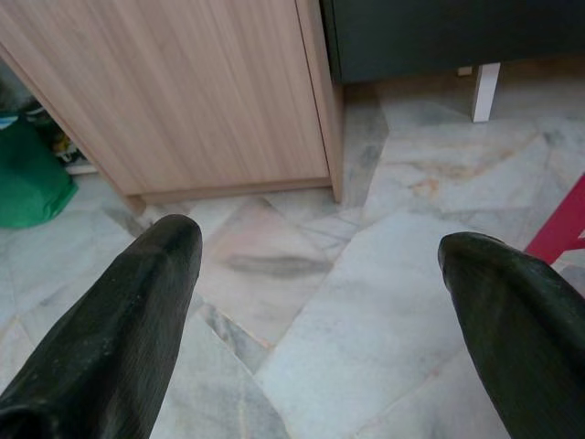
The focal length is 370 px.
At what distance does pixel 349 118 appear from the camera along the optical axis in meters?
1.125

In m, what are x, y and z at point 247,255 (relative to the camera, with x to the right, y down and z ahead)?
(-0.110, 0.083, 0.868)

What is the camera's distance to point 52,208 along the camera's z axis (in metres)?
1.111

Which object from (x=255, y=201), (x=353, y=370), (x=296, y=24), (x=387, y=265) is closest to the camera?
(x=296, y=24)

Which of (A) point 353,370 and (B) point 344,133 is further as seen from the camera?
(B) point 344,133

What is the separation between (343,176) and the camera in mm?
956

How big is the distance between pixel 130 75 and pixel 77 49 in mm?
92

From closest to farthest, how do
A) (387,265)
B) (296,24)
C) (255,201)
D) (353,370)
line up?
(296,24), (353,370), (387,265), (255,201)

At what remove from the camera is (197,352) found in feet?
2.408

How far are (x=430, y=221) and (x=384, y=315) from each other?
0.251m

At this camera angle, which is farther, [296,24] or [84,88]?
[84,88]

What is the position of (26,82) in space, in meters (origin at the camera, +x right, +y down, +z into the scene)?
(-0.521, -0.266, 0.720)

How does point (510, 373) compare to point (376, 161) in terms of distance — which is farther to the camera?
point (376, 161)

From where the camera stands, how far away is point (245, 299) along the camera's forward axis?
0.793 m

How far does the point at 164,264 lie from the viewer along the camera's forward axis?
0.242 feet

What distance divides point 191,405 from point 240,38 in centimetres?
64.4

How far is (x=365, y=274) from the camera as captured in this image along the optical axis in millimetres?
774

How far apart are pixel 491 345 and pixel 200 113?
0.741 metres

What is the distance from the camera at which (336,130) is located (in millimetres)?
868

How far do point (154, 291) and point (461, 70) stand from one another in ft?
4.245

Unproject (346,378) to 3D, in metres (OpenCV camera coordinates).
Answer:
(0.091, 0.275, 0.647)

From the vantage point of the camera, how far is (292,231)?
2.908ft

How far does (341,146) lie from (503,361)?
36.04 inches
